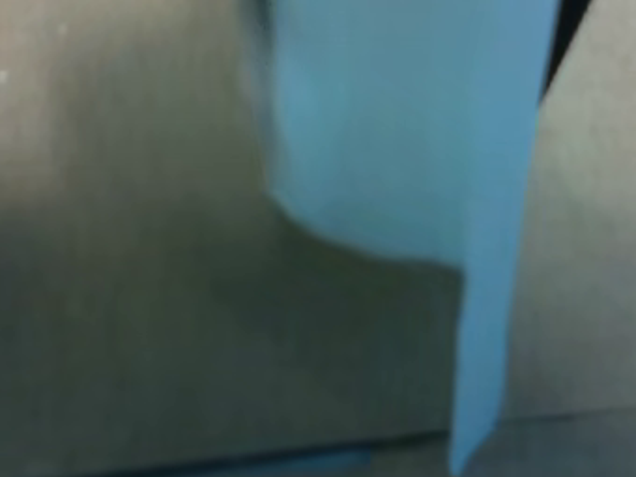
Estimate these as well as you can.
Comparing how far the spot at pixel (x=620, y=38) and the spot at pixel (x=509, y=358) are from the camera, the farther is the spot at pixel (x=620, y=38).
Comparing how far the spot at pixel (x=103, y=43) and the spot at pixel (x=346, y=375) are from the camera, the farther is the spot at pixel (x=103, y=43).
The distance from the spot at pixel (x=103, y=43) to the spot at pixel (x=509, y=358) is 0.058 m.
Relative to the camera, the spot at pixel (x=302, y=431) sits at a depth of 0.107 m.
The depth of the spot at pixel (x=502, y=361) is 0.114 m.
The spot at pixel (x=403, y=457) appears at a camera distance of 0.107 m.
